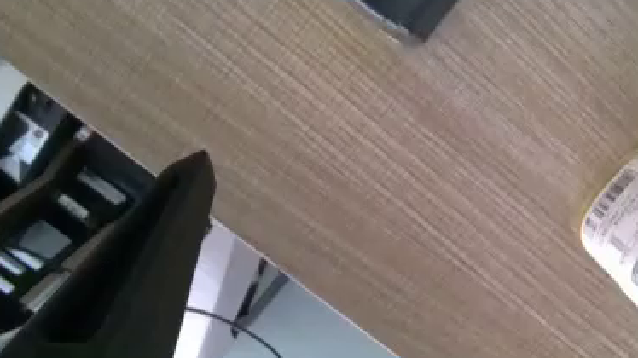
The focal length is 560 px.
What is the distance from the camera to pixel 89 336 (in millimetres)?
84

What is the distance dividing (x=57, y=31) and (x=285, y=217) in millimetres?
134

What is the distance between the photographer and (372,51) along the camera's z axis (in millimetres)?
254

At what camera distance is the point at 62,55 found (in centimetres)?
27.5

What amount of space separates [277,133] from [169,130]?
50mm

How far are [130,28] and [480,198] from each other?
7.04 inches

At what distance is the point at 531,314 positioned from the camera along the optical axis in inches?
10.43

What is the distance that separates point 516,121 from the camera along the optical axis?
25.0cm

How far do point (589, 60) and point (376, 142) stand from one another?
10.3cm

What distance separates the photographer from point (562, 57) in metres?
0.242

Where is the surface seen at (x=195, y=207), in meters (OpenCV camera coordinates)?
(-0.025, 0.006, 0.117)

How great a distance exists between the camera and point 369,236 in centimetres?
26.9

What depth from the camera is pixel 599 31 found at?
0.781 feet

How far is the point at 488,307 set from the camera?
0.877 feet

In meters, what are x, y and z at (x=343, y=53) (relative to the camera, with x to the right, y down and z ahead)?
(0.012, -0.057, 0.256)

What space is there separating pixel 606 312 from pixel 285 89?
0.189m

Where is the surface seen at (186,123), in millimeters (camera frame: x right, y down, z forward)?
(-61, -26, 272)

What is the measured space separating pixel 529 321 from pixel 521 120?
0.327 feet
